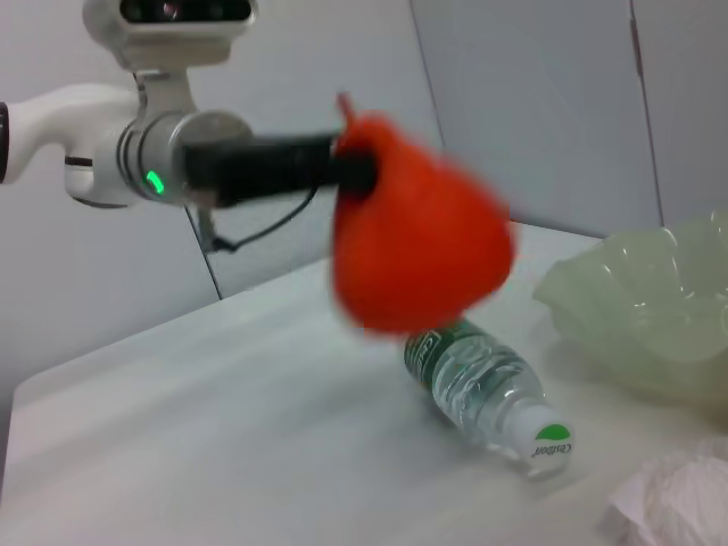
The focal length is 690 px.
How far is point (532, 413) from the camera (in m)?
0.38
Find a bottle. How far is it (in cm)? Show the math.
Position in the image: (481, 383)
Endpoints: (460, 428), (527, 364)
Apparent span = √((527 − 460)² + (428 − 364)²) = 93 px
Actual span ≈ 5.7 cm
Distance from the camera = focal length × actual span / apparent span = 690 × 5.7 / 93 = 42.3 cm
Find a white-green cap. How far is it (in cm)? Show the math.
Position in the image: (539, 435)
Endpoints: (519, 457), (561, 415)
Apparent span = √((561 − 519)² + (457 − 415)²) = 59 px
Actual span ≈ 3.2 cm
Distance from the camera = focal length × actual span / apparent span = 690 × 3.2 / 59 = 37.4 cm
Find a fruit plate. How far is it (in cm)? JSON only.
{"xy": [640, 300], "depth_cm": 54.6}
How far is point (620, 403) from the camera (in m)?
0.45
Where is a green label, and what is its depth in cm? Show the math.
Position in the image: (425, 347)
Endpoints: (410, 372), (462, 320)
Apparent span = √((462 − 410)² + (372 − 320)²) = 74 px
Actual span ≈ 5.3 cm
Distance from the camera = focal length × actual span / apparent span = 690 × 5.3 / 74 = 49.4 cm
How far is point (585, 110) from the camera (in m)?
0.67
